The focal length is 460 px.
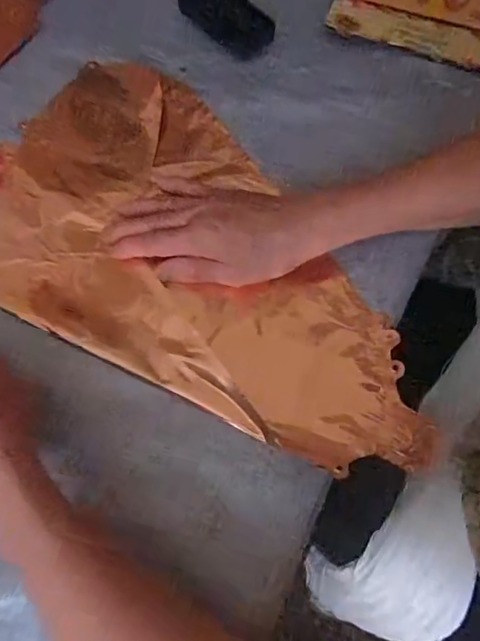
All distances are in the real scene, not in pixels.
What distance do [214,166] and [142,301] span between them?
148 millimetres

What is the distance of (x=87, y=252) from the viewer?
0.40 meters

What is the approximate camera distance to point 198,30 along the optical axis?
0.47 metres

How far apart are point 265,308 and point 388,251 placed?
0.12 m

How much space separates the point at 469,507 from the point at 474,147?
284 mm

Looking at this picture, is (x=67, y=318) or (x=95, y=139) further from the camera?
(x=95, y=139)

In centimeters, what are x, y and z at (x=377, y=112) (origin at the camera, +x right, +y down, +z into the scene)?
(13.2, -20.1, 44.4)

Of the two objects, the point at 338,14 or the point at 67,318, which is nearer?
the point at 67,318

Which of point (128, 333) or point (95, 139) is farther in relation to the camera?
point (95, 139)

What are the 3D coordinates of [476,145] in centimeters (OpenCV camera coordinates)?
(18.3, -13.5, 35.7)

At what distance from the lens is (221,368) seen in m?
0.35

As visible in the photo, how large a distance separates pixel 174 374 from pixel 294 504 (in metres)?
0.12

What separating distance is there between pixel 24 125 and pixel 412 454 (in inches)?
17.94

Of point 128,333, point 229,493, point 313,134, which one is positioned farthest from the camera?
point 313,134

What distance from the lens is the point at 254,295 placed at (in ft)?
1.24

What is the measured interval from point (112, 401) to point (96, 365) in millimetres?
31

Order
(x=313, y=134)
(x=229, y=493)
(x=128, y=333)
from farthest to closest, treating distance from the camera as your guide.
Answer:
(x=313, y=134)
(x=128, y=333)
(x=229, y=493)

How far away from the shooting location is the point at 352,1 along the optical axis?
0.48 meters

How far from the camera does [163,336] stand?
36.6cm

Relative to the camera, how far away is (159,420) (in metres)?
0.35

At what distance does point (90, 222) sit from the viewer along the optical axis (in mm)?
410

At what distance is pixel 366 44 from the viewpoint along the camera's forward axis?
47.0 centimetres

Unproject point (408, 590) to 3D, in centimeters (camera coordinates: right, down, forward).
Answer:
(13.7, 22.0, 39.1)
